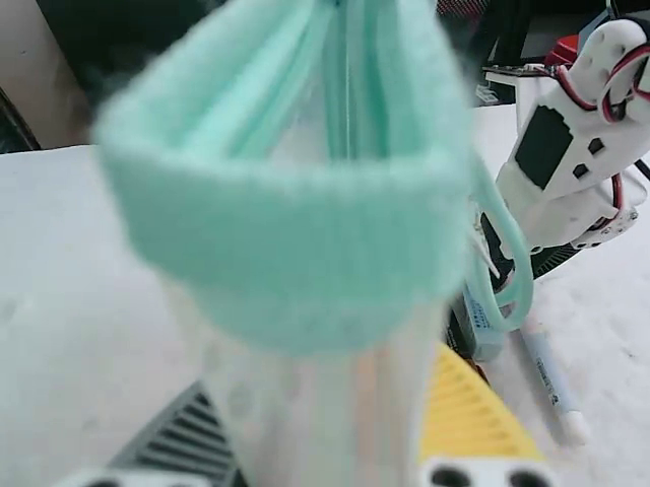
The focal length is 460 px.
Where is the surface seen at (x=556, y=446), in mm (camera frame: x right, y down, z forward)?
(114, 101, 227)

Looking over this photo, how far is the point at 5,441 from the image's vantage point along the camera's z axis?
0.753 feet

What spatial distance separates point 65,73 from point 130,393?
120.9 centimetres

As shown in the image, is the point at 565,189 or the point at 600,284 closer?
the point at 565,189

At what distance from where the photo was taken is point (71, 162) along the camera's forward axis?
0.418 meters

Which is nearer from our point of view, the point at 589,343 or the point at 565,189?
the point at 565,189

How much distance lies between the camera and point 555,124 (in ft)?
0.669

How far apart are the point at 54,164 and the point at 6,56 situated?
26.70 inches

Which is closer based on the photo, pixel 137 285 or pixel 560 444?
pixel 560 444

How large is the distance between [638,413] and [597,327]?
56 mm

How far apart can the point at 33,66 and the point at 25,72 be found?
57mm

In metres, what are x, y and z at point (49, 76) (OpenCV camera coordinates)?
(-0.646, -0.390, 1.078)

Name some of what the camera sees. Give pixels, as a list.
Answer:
- pouch [284,223]

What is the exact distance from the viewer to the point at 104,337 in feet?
0.908

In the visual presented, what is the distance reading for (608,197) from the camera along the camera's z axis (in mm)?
219

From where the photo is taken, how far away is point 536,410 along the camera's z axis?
0.241m

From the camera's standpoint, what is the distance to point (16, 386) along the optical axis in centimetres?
25.3

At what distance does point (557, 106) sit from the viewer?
0.662ft
